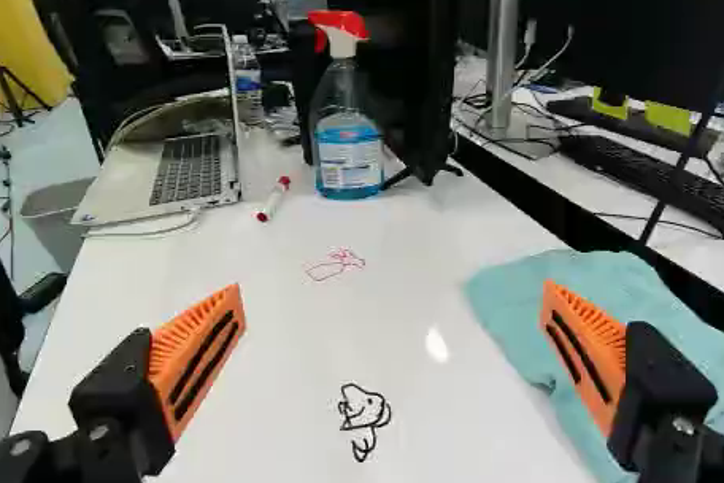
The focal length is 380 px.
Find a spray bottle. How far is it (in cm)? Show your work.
Pixel: (343, 135)
Opposite edges: (334, 11), (352, 199)
Apparent span = √((352 − 334)² + (199 − 11)²) = 189 px
Physical span ≈ 26.5 cm
Depth = focal length × physical span / apparent span = 380 × 26.5 / 189 = 53.3 cm
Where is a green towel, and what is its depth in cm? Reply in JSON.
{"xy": [620, 283], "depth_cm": 41.6}
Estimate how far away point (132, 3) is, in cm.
111.2
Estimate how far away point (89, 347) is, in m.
0.353
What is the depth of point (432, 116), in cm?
52.2
